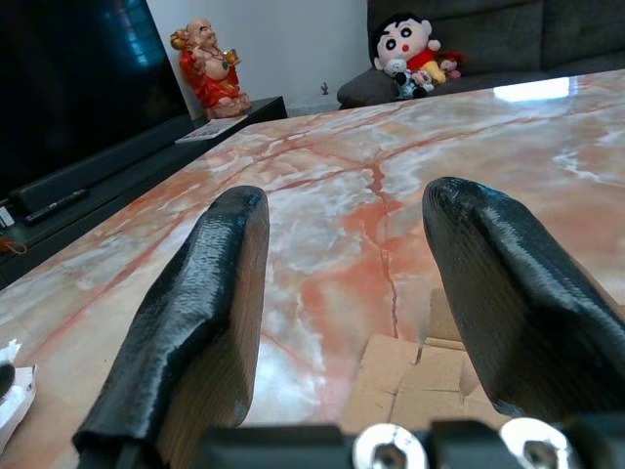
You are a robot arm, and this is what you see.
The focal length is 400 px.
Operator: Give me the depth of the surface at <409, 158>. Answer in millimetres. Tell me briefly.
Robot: The surface at <409, 158> lies at roughly 478 millimetres from the camera.
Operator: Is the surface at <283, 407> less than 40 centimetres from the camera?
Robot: Yes.
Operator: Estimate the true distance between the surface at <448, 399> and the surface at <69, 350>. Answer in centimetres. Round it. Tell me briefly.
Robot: From the surface at <448, 399> to the surface at <69, 350> it is 28 centimetres.
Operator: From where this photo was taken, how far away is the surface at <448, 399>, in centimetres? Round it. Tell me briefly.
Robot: Relative to the camera, the surface at <448, 399> sits at a depth of 18 centimetres.
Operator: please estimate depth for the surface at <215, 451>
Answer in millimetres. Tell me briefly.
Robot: The range from the camera to the surface at <215, 451> is 50 millimetres.
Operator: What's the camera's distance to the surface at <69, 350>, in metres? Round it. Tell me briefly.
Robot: The distance from the camera to the surface at <69, 350> is 0.31 metres.
